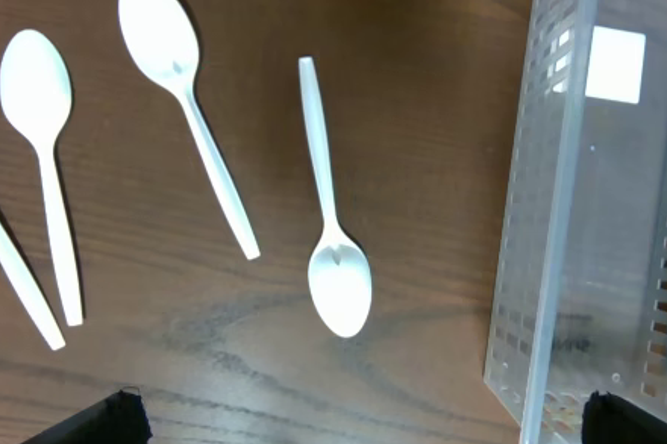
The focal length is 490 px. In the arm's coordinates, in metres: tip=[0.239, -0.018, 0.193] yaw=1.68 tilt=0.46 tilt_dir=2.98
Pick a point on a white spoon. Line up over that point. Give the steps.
White spoon: pixel (341, 284)
Where the gripper would land: (314, 296)
Gap right in the picture ~ 0.017 m
Gap up in the picture ~ 0.008 m
Picture right, in the arm's axes = (cos(yaw), sin(yaw)) = (cos(1.68), sin(1.68)) = (-0.109, 0.994)
Picture up, in the arm's axes = (-sin(yaw), cos(yaw)) = (-0.994, -0.109)
Move = gap right * picture right + gap up * picture up = 0.017 * (-0.109, 0.994) + 0.008 * (-0.994, -0.109) = (-0.010, 0.016) m
New position = tip + move = (0.239, -0.018) + (-0.010, 0.016) = (0.229, -0.002) m
Distance to move = sqrt((-0.010)**2 + 0.016**2) = 0.019 m
Lined up already (within 0.02 m)? 0.019 < 0.02, so yes
